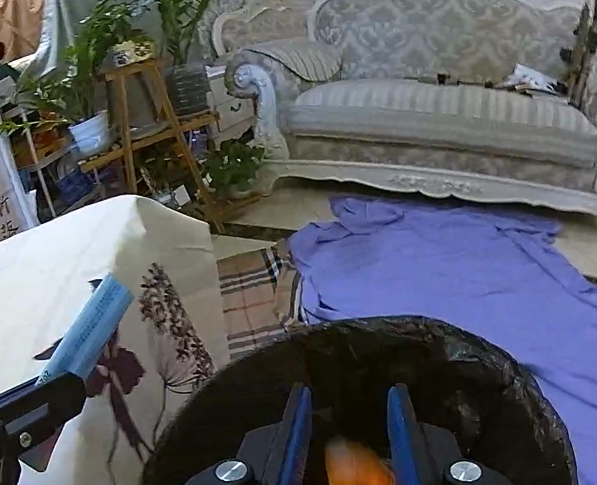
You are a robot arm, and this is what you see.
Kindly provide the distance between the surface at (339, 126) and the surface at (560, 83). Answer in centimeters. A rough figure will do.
105 cm

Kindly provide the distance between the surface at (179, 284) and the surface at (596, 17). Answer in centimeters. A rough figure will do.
208 cm

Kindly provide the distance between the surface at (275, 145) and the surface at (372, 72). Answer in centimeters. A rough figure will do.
70 cm

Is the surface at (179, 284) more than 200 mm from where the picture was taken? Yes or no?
yes

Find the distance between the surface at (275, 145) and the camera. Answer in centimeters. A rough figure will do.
174 cm

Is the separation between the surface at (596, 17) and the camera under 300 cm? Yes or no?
yes

